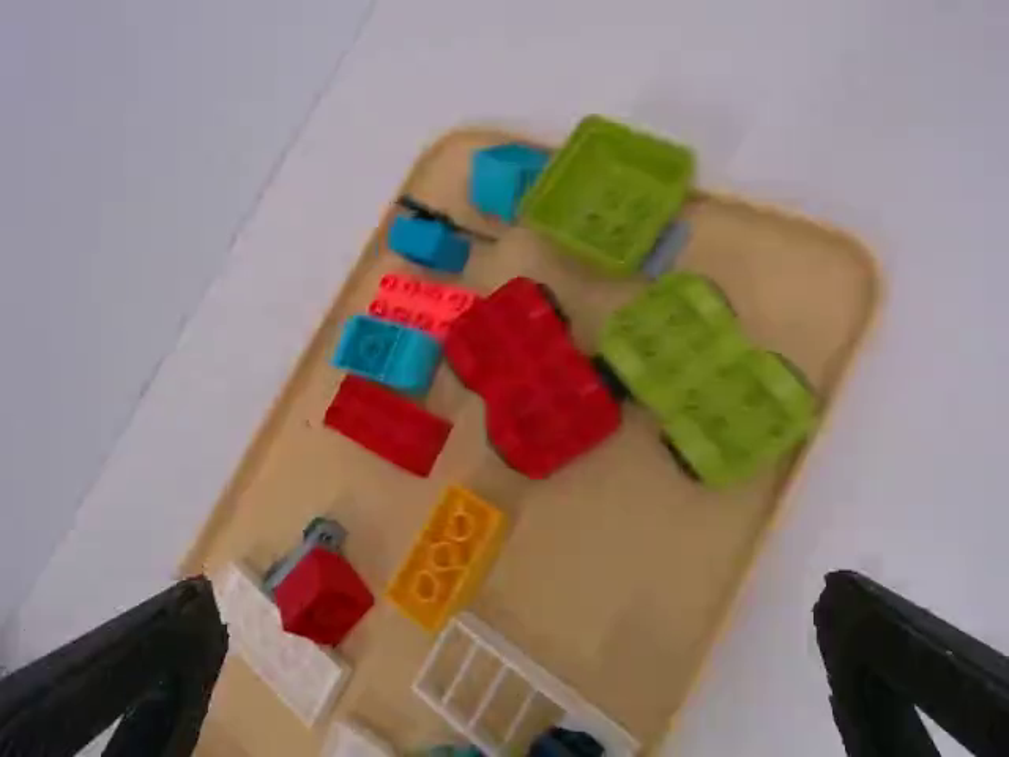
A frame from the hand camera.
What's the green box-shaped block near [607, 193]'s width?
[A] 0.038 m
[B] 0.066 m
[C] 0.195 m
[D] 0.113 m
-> B
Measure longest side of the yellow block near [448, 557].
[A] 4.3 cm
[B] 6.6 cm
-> B
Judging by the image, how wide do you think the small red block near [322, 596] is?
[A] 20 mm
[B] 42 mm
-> B
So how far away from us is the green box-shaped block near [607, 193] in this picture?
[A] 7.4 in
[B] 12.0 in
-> B
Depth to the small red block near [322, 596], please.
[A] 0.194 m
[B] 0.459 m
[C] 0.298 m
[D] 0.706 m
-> C
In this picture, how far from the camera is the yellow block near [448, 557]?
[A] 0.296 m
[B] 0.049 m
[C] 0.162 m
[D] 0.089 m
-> A
